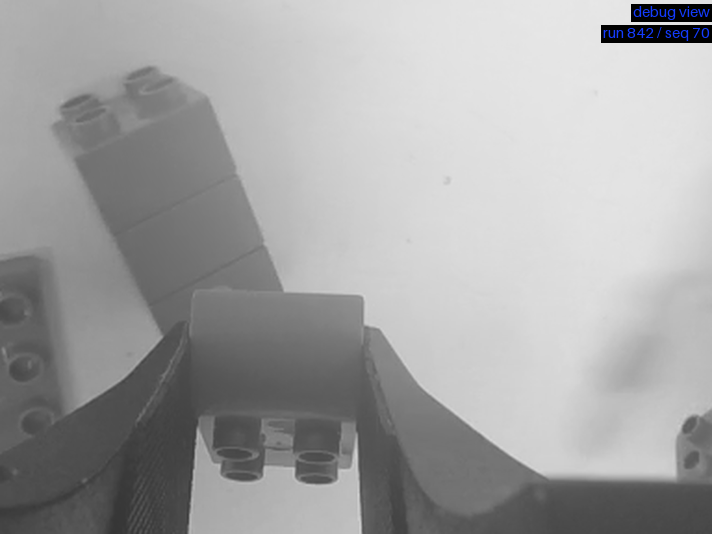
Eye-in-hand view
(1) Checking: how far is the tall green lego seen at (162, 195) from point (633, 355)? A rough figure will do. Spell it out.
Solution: nine inches
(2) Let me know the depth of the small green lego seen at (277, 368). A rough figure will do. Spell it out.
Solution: five inches
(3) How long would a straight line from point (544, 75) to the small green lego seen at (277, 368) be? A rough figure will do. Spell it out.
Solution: six inches
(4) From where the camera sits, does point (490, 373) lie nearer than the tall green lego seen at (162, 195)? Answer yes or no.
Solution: no
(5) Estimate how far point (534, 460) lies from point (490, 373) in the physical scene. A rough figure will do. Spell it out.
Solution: two inches
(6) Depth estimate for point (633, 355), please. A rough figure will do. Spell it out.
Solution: twelve inches
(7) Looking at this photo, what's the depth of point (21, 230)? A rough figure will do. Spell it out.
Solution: seven inches
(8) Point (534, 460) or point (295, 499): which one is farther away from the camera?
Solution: point (534, 460)
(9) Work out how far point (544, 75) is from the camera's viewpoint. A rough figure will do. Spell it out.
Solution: nine inches
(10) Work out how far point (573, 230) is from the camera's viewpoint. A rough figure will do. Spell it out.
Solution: eleven inches
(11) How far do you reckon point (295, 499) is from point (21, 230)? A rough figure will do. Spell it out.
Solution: five inches
